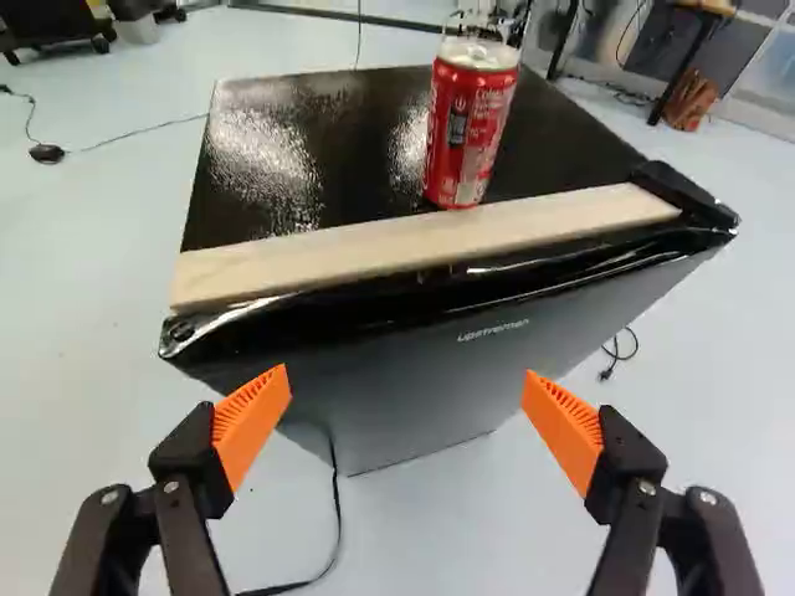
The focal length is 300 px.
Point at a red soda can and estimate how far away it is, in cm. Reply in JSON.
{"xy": [470, 130], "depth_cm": 20.5}
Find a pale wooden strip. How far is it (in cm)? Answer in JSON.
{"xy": [410, 245], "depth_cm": 24.0}
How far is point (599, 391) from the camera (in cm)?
103.8
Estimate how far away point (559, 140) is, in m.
0.346
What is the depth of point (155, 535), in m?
0.109
